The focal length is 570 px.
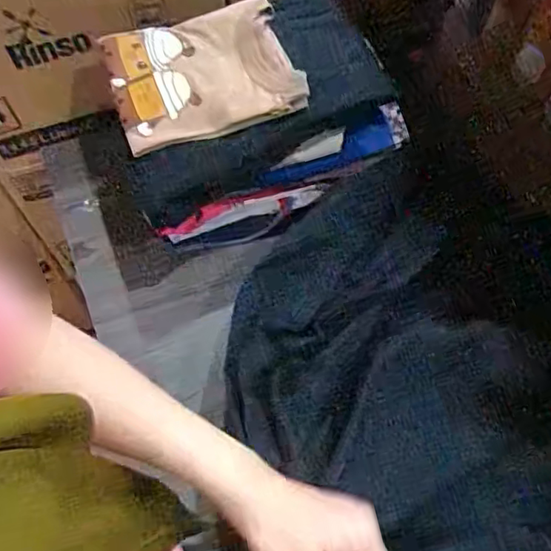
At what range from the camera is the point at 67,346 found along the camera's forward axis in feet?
1.343

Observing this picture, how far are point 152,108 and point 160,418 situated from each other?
1.283 feet

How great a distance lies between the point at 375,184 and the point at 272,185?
0.467 feet

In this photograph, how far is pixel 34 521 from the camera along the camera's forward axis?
0.277 meters

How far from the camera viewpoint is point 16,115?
0.837 meters

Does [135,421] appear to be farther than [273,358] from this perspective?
No

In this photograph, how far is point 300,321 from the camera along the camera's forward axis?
71.5 centimetres

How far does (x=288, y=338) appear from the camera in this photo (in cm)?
71.0

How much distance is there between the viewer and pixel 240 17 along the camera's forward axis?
70.3 centimetres

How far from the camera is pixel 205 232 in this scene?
2.483 feet

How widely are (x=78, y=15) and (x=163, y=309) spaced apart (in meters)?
0.383

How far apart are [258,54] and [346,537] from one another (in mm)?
527

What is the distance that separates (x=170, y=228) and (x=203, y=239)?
44 millimetres

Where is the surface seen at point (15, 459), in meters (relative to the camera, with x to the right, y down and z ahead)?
(-0.125, 0.089, 0.290)

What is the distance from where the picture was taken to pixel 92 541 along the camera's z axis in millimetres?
307

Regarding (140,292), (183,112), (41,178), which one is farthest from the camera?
(41,178)

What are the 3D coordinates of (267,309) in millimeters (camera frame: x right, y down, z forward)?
(-8, 42, 720)

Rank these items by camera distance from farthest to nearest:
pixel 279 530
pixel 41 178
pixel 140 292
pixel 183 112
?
pixel 41 178 > pixel 140 292 > pixel 183 112 > pixel 279 530

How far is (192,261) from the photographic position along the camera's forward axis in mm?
758

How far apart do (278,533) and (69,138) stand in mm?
707

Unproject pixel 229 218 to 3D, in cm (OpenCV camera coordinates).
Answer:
(-5.7, -7.6, 75.0)

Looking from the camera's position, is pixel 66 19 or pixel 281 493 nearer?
pixel 281 493

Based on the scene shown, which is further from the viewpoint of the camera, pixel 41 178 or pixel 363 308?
pixel 41 178
